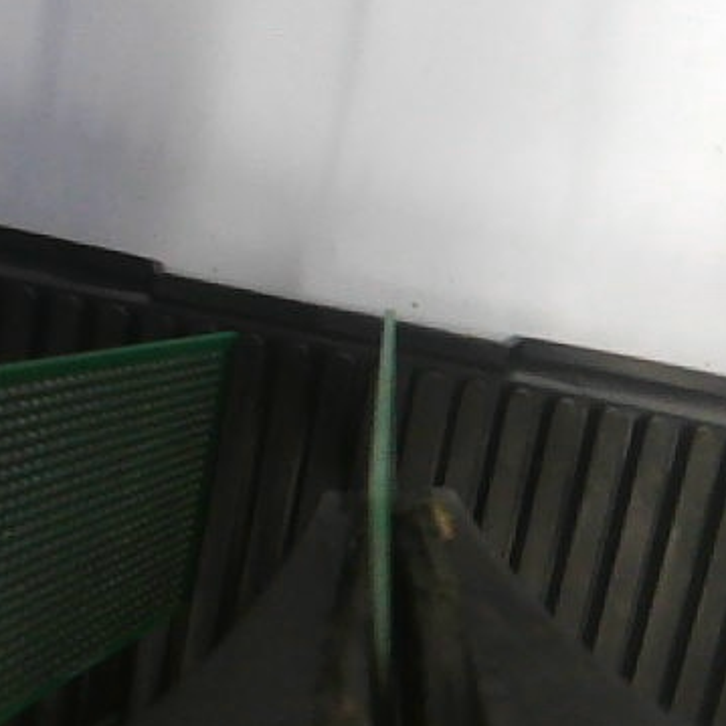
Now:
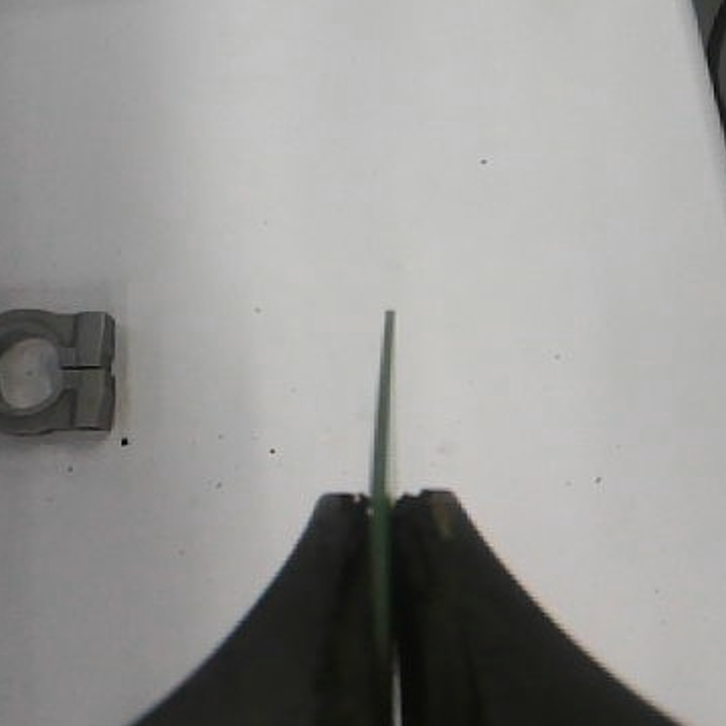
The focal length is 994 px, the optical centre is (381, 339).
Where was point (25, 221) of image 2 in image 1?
out of view
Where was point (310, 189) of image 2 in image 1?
out of view
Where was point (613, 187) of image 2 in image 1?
out of view
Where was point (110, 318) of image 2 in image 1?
out of view
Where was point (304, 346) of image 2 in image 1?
out of view
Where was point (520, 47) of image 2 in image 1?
out of view
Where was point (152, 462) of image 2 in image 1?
out of view
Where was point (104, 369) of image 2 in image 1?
out of view
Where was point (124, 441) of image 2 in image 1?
out of view
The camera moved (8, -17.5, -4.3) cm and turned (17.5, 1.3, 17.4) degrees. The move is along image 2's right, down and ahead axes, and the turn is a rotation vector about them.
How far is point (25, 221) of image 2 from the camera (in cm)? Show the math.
Match in image 1: out of view, so can't triangulate
Depth ≈ 35.0 cm
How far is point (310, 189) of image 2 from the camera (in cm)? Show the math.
Match in image 1: out of view, so can't triangulate
Depth ≈ 35.0 cm
